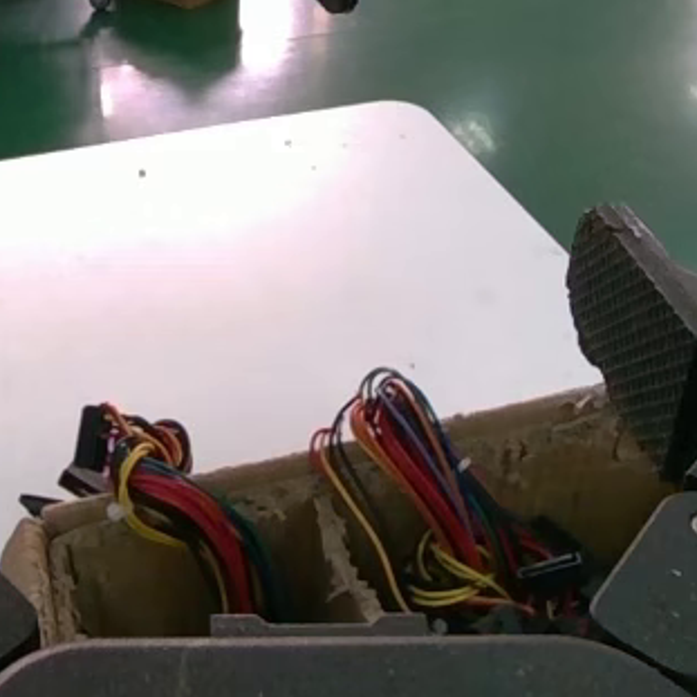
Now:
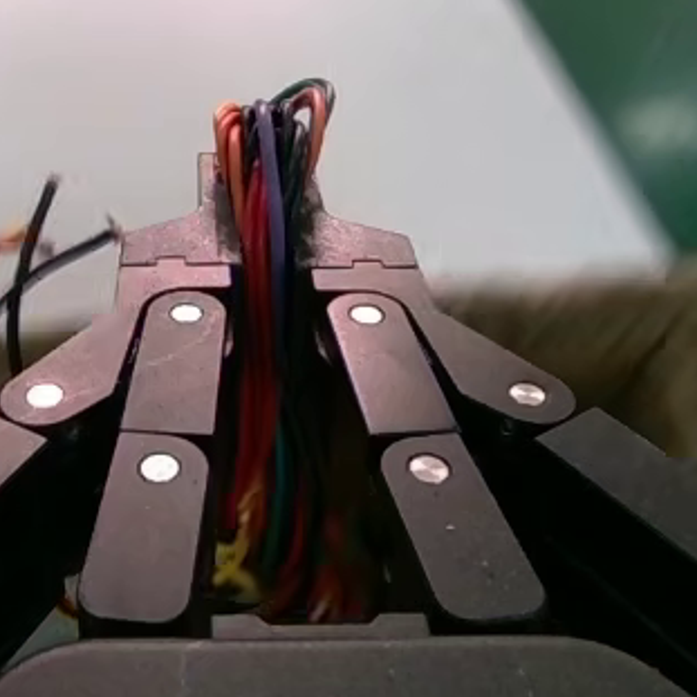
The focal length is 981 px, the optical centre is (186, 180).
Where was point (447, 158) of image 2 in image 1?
[513, 347]
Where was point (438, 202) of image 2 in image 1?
[515, 383]
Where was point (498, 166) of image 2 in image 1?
[555, 349]
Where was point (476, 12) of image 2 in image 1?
[504, 232]
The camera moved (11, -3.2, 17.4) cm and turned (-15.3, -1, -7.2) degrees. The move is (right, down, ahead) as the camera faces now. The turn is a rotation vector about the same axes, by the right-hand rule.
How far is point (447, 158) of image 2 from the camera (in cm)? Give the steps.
Same point in image 1: (513, 347)
Lens distortion: small
Corrected for the turn = (513, 347) rotated by (15.3, 1, 7.2) degrees = (520, 124)
Shift in x = 520 - 447 = 73 px
Pixels from centre = 520 - 186 = 334 px
Depth = (focal length * move right - pixels from centre * move ahead) / shift = (981 * 11 - 334 * 17.4) / 73 = (10791 - 5811.6) / 73 = 4979.4 / 73 = 68.2 cm
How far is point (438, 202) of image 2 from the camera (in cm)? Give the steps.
Same point in image 1: (515, 383)
Lens distortion: small
Corrected for the turn = (515, 383) rotated by (15.3, 1, 7.2) degrees = (515, 159)
Shift in x = 515 - 438 = 77 px
Pixels from centre = 515 - 186 = 329 px
Depth = (focal length * move right - pixels from centre * move ahead) / shift = (981 * 11 - 329 * 17.4) / 77 = (10791 - 5724.6) / 77 = 5066.4 / 77 = 65.8 cm
